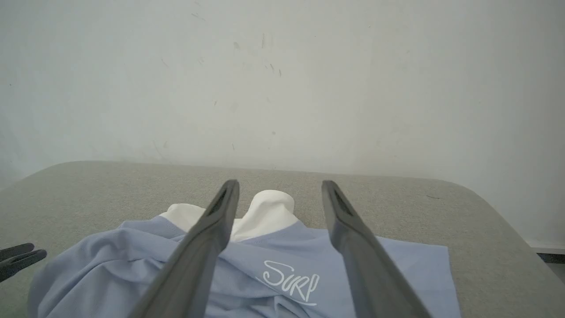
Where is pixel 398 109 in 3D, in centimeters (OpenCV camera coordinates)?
(27.4, -11.2, 49.7)

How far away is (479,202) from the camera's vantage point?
38.6 centimetres

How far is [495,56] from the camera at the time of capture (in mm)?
410

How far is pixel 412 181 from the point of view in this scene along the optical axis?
0.449 meters

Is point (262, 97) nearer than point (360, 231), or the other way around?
point (360, 231)

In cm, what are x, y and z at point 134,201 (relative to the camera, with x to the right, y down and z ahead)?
(-26.4, 7.8, 39.2)

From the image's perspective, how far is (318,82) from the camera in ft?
1.642

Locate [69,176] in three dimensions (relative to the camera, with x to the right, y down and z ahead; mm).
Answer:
(-498, 44, 502)

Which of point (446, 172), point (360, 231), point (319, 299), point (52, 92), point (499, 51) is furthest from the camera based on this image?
point (52, 92)

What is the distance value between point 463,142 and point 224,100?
59.6 centimetres

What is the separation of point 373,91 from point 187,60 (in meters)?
0.450

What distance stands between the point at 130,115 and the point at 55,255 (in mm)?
469

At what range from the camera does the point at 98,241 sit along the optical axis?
0.748 feet

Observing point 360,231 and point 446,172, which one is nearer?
point 360,231

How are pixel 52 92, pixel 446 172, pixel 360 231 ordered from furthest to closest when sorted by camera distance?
pixel 52 92
pixel 446 172
pixel 360 231

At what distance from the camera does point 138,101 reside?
619 mm

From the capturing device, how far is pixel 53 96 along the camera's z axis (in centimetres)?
66.8

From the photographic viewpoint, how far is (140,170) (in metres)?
0.516

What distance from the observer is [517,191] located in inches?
21.04

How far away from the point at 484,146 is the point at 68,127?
1234 mm

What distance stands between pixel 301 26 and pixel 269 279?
0.463m

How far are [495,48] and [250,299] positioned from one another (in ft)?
1.990

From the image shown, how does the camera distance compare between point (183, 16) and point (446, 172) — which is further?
point (446, 172)
